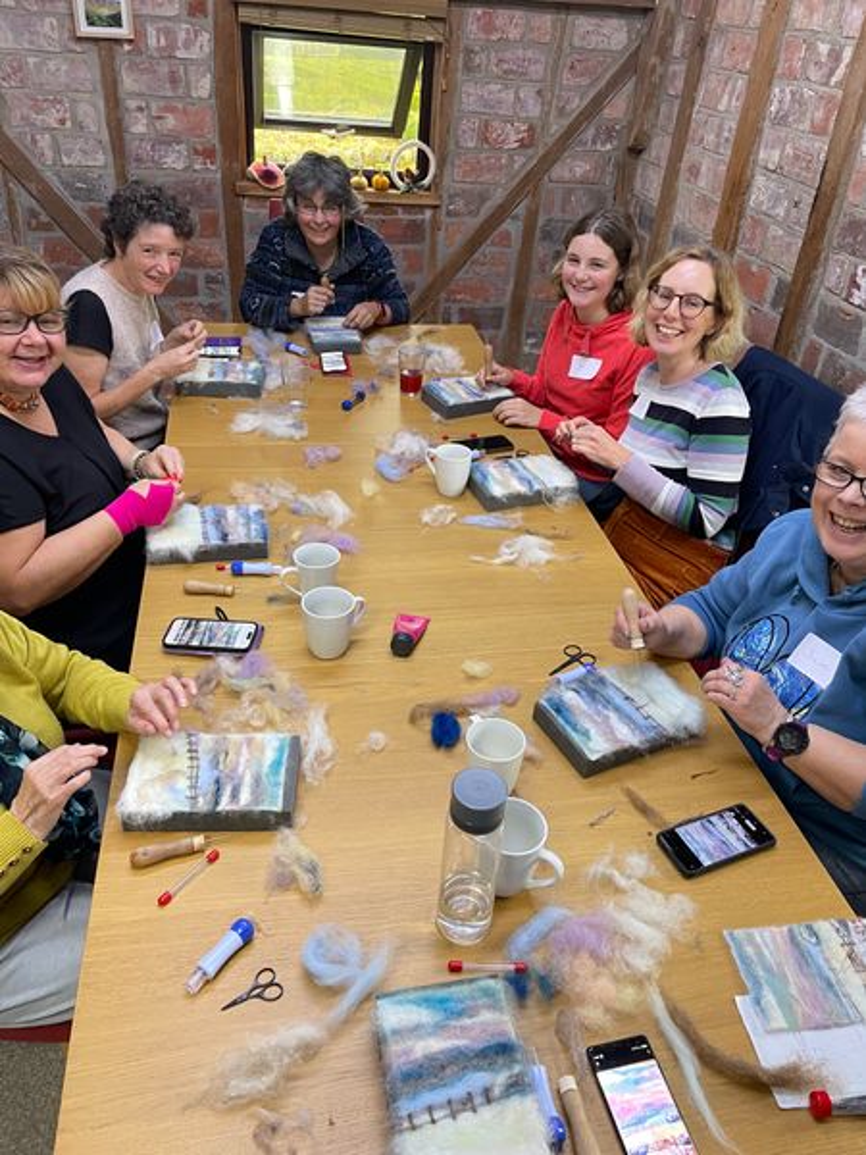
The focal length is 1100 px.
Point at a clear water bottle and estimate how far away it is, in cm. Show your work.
Position in the image: (470, 855)
Opposite edges: (460, 944), (480, 769)
Size in pixels = sqrt((480 - 460)^2 + (944 - 769)^2) = 176 px
True size ≈ 18.7 cm
Distance = focal length * true size / size in pixels = 1100 * 18.7 / 176 = 116.9 cm
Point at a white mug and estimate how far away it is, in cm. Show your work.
Position in the image: (524, 851)
Opposite edges: (522, 890), (524, 801)
Size in pixels = sqrt((524 - 522)^2 + (890 - 801)^2) = 89 px
True size ≈ 9.9 cm
Distance = focal length * true size / size in pixels = 1100 * 9.9 / 89 = 122.4 cm
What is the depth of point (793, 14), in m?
2.589
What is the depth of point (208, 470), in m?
2.056
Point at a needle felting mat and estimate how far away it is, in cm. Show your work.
Position in the image: (616, 715)
Opposite edges: (534, 718), (703, 709)
Size in pixels = sqrt((703 - 534)^2 + (718 - 709)^2) = 169 px
True size ≈ 22.4 cm
Distance = focal length * true size / size in pixels = 1100 * 22.4 / 169 = 145.8 cm
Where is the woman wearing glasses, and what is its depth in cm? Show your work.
Position in the image: (678, 428)
Opposite edges: (659, 605), (697, 247)
Size in pixels = sqrt((697 - 659)^2 + (605 - 247)^2) = 360 px
True size ≈ 69.6 cm
Distance = focal length * true size / size in pixels = 1100 * 69.6 / 360 = 212.7 cm
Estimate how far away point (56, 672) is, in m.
1.523
